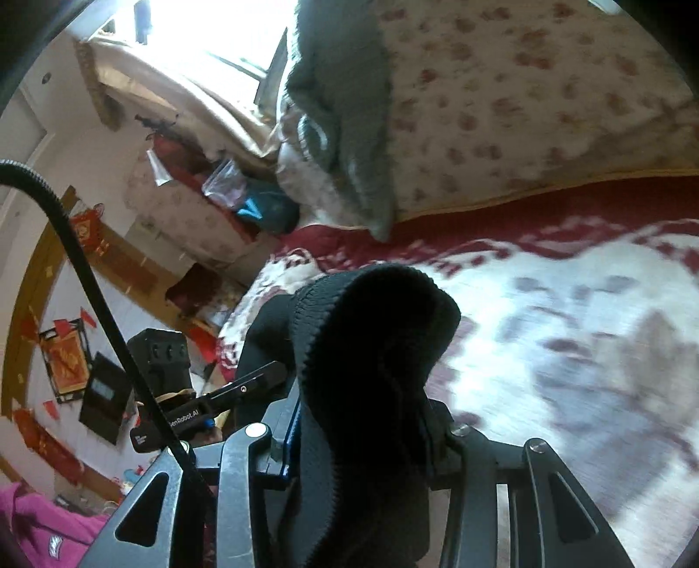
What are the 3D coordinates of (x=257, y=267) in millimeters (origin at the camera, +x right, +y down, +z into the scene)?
(-584, -271, 1600)

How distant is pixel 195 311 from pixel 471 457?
163.6 centimetres

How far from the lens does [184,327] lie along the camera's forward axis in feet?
5.638

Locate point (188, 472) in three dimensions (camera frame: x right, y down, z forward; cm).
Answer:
(-4.9, 4.9, 5.9)

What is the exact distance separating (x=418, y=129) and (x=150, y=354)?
0.473 metres

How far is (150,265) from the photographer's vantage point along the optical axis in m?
1.584

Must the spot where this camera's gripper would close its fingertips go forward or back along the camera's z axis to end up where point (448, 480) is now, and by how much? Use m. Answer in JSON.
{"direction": "back", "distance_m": 0.064}

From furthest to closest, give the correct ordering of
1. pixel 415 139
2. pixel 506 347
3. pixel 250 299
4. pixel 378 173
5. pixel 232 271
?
pixel 232 271
pixel 250 299
pixel 378 173
pixel 415 139
pixel 506 347

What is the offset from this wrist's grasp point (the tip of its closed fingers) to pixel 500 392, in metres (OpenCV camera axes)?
(0.105, 0.022, 0.037)

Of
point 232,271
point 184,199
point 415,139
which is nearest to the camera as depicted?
point 415,139

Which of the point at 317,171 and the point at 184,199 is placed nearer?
the point at 317,171

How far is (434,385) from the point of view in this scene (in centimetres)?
21.6

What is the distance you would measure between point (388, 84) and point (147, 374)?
1.757 ft

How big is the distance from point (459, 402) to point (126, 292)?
7.339ft

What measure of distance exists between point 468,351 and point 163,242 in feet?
6.955

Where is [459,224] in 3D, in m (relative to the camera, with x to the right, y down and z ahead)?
(0.162, -0.129, 0.370)

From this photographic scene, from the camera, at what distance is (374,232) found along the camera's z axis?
534 mm

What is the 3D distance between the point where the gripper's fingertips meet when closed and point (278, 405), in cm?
4.5

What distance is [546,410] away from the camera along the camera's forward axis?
0.128m

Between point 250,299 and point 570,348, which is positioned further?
point 250,299

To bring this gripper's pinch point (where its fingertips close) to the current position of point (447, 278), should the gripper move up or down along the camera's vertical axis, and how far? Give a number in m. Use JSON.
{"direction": "up", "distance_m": 0.075}

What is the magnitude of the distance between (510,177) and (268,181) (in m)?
1.050

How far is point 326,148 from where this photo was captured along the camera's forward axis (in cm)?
51.2

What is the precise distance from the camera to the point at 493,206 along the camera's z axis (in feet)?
1.078

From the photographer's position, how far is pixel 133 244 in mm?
1503

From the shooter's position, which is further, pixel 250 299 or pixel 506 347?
pixel 250 299

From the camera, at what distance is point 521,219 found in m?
0.267
